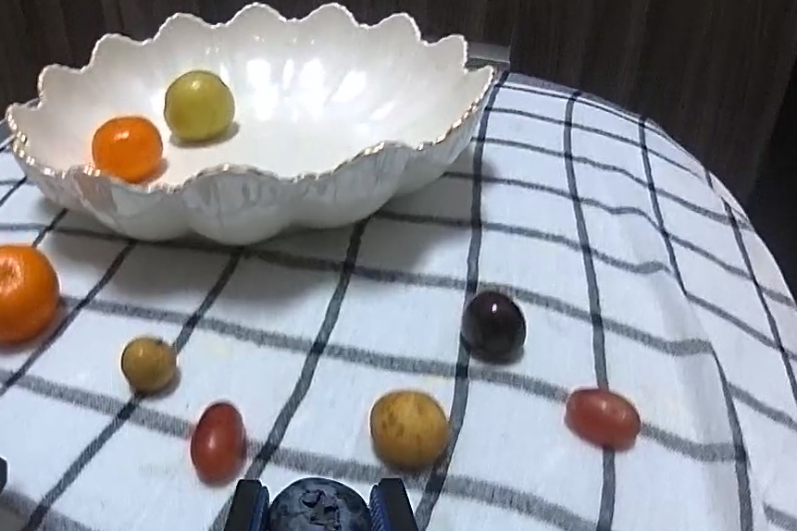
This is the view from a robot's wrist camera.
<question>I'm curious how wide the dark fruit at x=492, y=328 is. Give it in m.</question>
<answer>I'd put it at 0.025 meters.</answer>
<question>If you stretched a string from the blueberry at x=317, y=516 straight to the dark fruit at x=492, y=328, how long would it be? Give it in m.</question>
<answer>That's roughly 0.132 meters.</answer>
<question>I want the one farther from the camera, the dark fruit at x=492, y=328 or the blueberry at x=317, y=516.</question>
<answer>I think the dark fruit.</answer>
